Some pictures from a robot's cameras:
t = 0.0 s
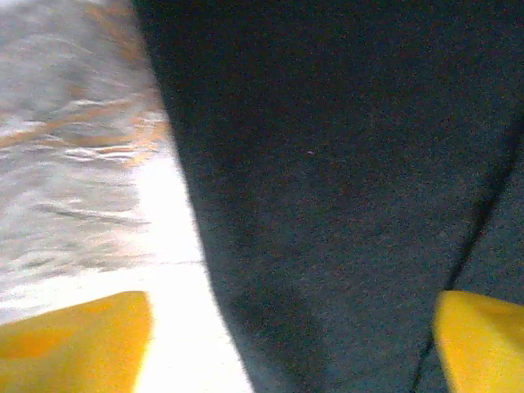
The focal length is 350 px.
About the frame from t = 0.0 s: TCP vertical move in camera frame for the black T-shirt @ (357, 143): Up.
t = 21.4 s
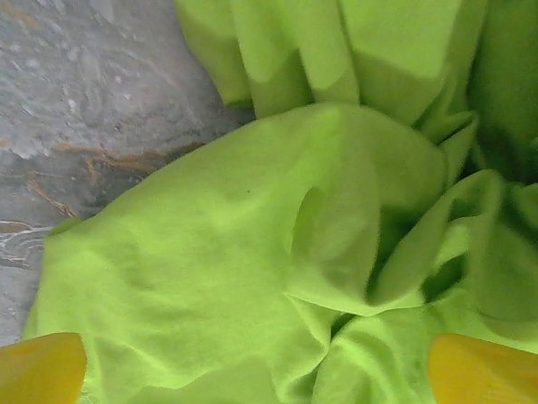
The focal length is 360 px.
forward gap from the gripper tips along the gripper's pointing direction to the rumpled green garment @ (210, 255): 5 cm.
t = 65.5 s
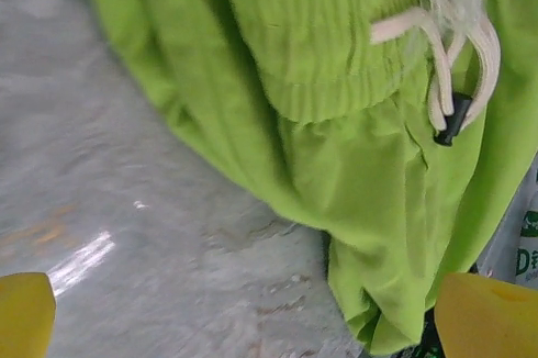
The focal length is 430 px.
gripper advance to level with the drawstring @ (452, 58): 10 cm.
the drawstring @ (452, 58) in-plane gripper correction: 8 cm to the right, then 3 cm up.
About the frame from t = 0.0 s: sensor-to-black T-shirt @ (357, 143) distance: 10 cm.
